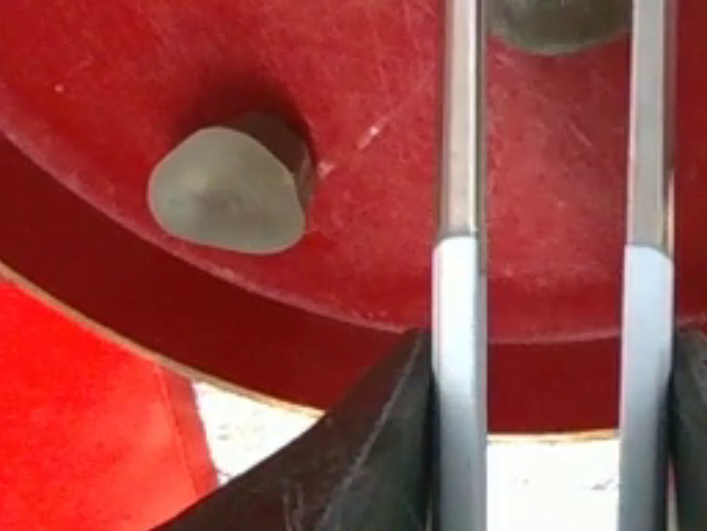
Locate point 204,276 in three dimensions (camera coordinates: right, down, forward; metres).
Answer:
(-0.034, 0.002, 0.292)

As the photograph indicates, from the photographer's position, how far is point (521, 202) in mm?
264

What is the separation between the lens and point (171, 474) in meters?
0.34

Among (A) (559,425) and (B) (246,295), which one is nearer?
(A) (559,425)

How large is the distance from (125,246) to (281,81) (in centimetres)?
5.8

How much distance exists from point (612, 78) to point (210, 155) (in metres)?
0.09

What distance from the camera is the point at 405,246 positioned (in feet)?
0.91

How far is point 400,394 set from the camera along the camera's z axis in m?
0.12

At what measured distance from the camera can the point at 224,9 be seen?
25.6cm

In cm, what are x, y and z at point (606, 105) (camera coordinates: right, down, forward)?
(5.4, -3.4, 24.7)

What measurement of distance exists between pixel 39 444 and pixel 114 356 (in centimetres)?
4.2

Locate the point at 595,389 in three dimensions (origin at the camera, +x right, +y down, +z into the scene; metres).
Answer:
(0.057, 0.029, 0.273)

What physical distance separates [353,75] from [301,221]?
3.3 centimetres

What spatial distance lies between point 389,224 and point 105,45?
0.238 feet

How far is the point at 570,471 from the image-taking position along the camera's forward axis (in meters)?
0.31

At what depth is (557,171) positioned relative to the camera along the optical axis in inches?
10.15

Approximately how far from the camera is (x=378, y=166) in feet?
0.88

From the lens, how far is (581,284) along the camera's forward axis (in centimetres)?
27.3

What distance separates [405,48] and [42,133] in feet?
0.29
